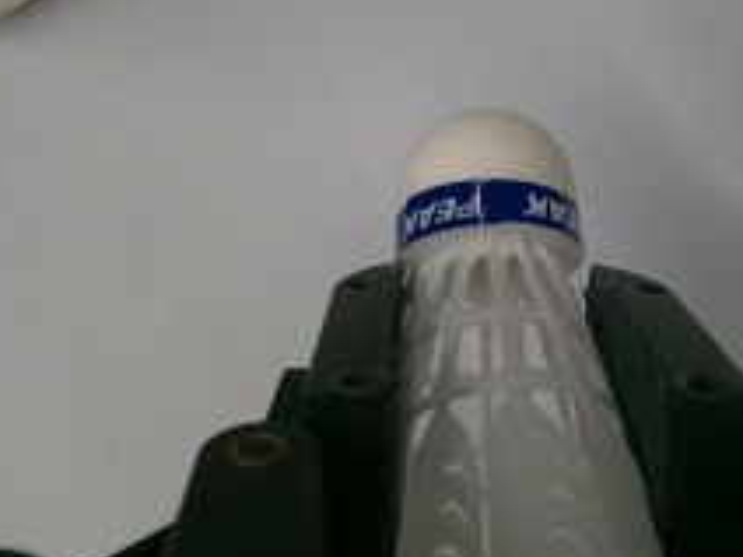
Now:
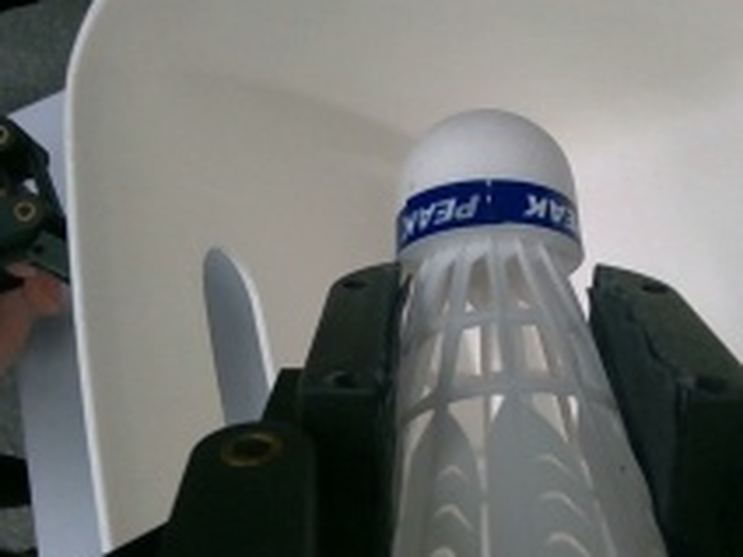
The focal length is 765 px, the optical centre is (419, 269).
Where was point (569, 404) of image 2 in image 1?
moved
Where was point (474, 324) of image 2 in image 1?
moved
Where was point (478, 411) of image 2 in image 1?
moved
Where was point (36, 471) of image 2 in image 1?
out of view
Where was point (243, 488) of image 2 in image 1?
on the gripper
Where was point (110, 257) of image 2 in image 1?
moved
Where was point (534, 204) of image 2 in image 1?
moved
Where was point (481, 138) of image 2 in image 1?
moved
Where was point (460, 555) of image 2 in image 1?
moved
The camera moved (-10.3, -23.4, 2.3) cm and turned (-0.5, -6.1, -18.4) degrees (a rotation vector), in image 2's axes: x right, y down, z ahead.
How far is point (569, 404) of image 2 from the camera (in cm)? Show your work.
Match in image 1: it moved, so can't triangulate
Estimated depth ≈ 7.9 cm
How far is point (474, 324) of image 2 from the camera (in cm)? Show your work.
Match in image 1: it moved, so can't triangulate
Estimated depth ≈ 8.8 cm
